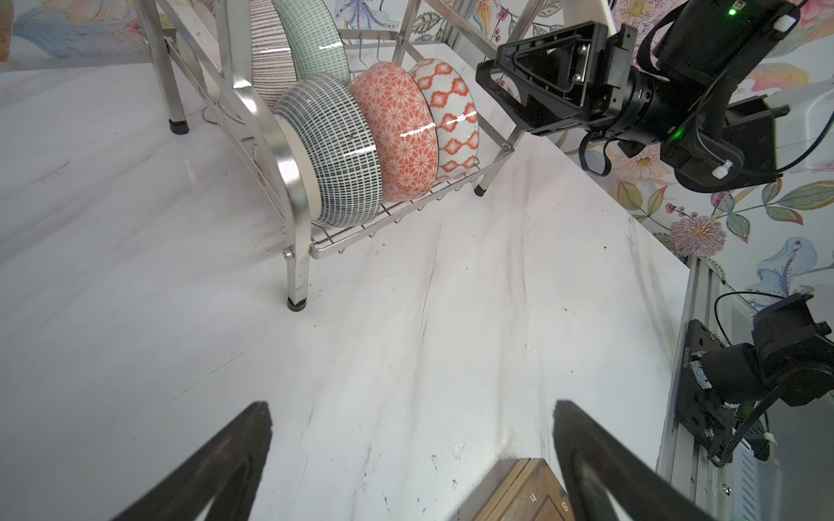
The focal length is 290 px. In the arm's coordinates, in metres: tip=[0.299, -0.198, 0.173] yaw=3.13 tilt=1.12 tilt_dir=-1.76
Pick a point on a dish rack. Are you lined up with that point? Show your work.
Dish rack: pixel (224, 53)
Where the gripper would land if lowered straight down: (339, 455)
Offset right in the image ≈ -0.103 m
Offset up in the image ≈ 0.152 m
Image right, in the arm's axes = (cos(yaw), sin(yaw)) = (cos(3.13), sin(3.13)) = (-1.000, 0.012)
Image up, in the arm's axes = (-sin(yaw), cos(yaw)) = (-0.012, -1.000)
Move = offset right · image right + offset up · image up = -0.103 · (-1.000, 0.012) + 0.152 · (-0.012, -1.000) = (0.101, -0.153) m
Target = tip + move = (0.299, -0.198) + (0.101, -0.153) = (0.400, -0.351) m
Length of the move = √(0.101² + (-0.153)²) = 0.183 m
Lined up (within 0.02 m)? 0.183 ≥ 0.02, so no
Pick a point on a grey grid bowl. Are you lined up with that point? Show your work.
Grey grid bowl: pixel (317, 105)
Where the gripper would land if lowered straight down: (339, 455)
Offset right in the image ≈ -0.057 m
Offset up in the image ≈ 0.169 m
Image right, in the arm's axes = (cos(yaw), sin(yaw)) = (cos(3.13), sin(3.13)) = (-1.000, 0.012)
Image up, in the arm's axes = (-sin(yaw), cos(yaw)) = (-0.012, -1.000)
Move = offset right · image right + offset up · image up = -0.057 · (-1.000, 0.012) + 0.169 · (-0.012, -1.000) = (0.055, -0.170) m
Target = tip + move = (0.299, -0.198) + (0.055, -0.170) = (0.354, -0.368) m
Length of the move = √(0.055² + (-0.170)²) = 0.179 m
Lined up (within 0.02 m)? 0.179 ≥ 0.02, so no
